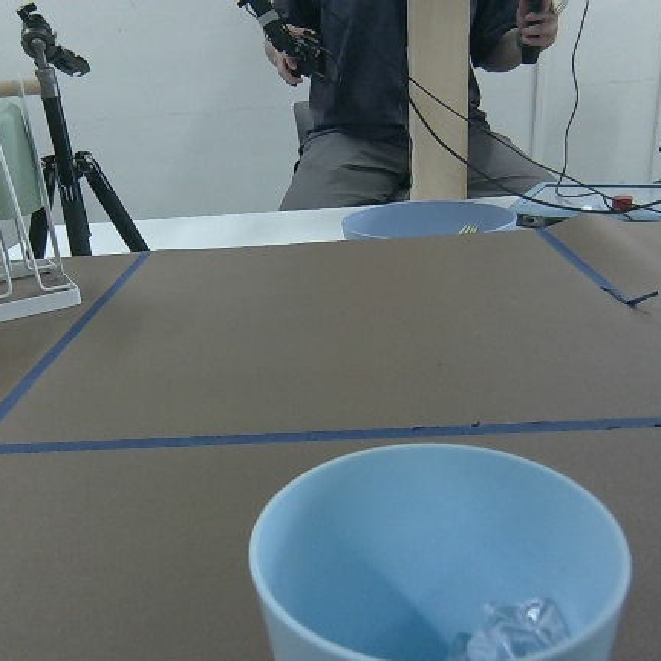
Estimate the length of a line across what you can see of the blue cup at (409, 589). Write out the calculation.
Real size ≈ 7.8 cm
Edges: (256, 589), (628, 589)
Size in the image = 628 - 256 = 372 px
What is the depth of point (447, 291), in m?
0.557
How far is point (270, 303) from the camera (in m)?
0.562
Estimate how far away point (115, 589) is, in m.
0.270
